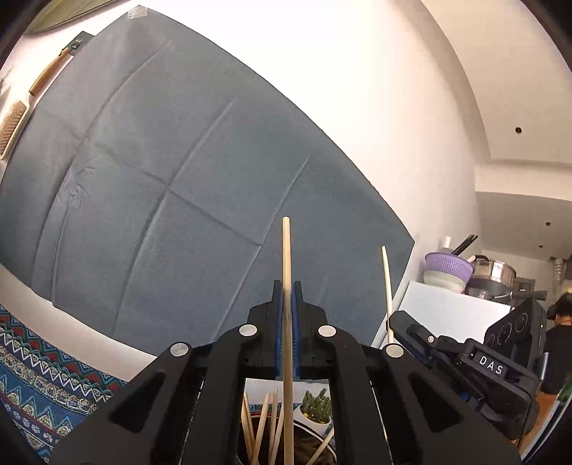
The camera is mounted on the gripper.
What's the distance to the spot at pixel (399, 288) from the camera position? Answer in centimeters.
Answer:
76 centimeters
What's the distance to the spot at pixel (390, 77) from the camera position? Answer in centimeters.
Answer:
62 centimeters
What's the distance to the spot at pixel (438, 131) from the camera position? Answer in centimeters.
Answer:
86 centimeters
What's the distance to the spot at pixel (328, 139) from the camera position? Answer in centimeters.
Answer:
49 centimeters
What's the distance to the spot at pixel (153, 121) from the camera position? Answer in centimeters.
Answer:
29 centimeters
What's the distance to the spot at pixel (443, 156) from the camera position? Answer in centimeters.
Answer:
91 centimeters
